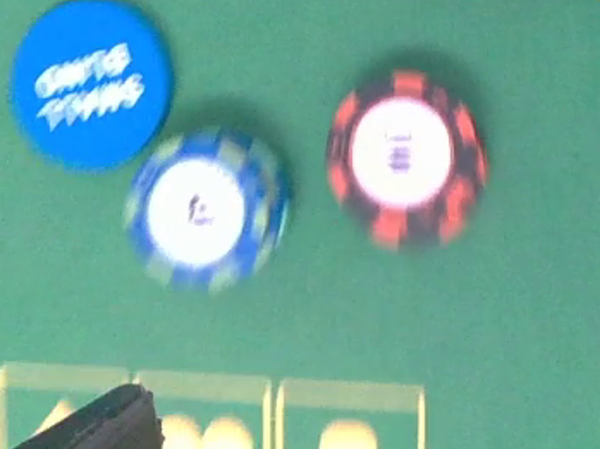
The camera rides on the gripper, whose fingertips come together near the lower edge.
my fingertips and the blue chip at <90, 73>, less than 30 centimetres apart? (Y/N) Y
